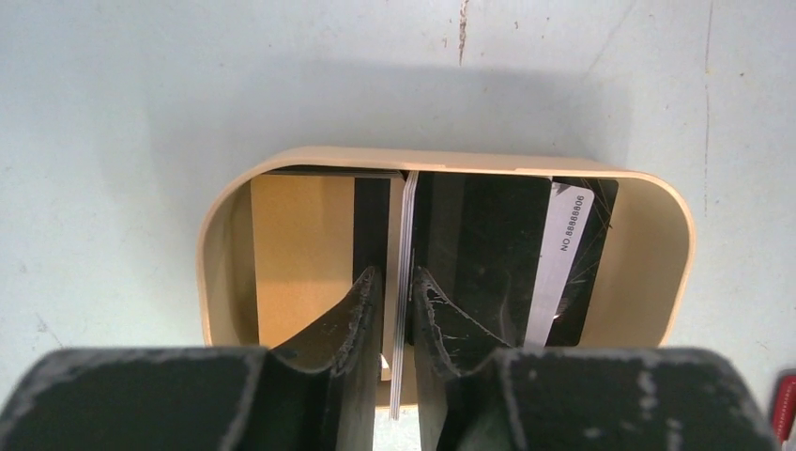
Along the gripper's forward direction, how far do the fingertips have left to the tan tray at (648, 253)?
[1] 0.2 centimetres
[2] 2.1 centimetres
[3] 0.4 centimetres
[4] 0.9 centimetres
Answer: [2] 2.1 centimetres
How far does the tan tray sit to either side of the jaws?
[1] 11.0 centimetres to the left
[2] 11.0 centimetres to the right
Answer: [2] 11.0 centimetres to the right
